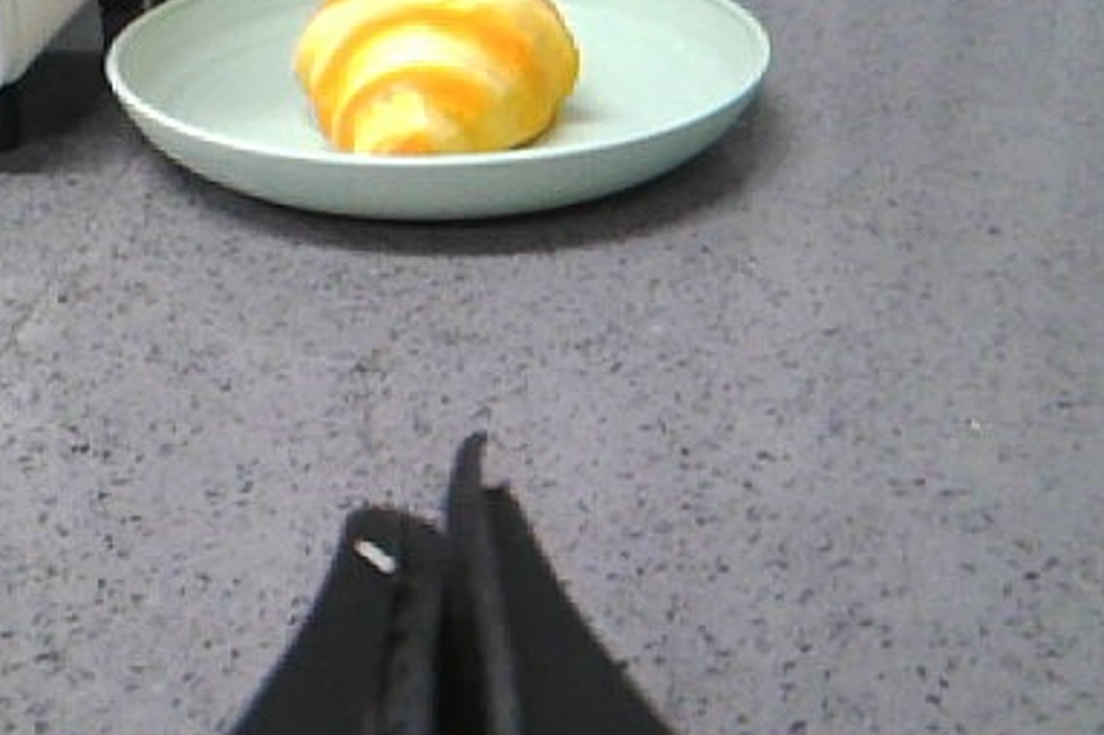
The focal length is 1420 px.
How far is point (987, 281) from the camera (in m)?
0.340
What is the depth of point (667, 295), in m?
0.339
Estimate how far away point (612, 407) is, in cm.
29.5
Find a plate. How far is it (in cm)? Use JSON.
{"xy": [670, 53], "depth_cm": 45.7}
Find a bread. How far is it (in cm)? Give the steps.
Location: (439, 53)
Opposite edges: (295, 51), (575, 51)
Apparent span = 575 − 295 = 280 px
Actual span ≈ 8.2 cm
Distance from the camera = focal length × actual span / apparent span = 1420 × 8.2 / 280 = 41.6 cm
